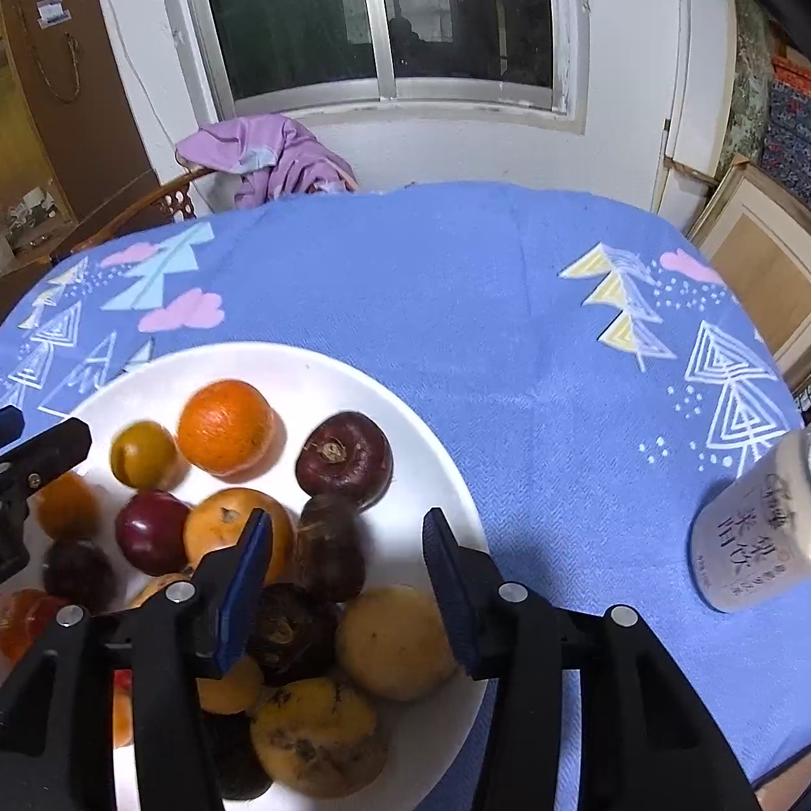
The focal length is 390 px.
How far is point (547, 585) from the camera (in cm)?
14.5
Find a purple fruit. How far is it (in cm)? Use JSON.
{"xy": [344, 457], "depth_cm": 16.1}
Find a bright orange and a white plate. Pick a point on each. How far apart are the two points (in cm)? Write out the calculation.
Bright orange: pixel (227, 428), depth ≈ 16.0 cm
White plate: pixel (429, 444), depth ≈ 15.2 cm
Offset in the image plane ≈ 8.4 cm
Depth offset = 16.0 - 15.2 = 0.8 cm
Total distance = √(offset in the image plane² + depth offset²) = √(8.4² + 0.8²) = 8.4 cm
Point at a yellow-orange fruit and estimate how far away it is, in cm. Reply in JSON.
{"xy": [144, 455], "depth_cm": 16.8}
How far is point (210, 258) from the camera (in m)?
0.33
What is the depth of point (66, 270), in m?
0.41
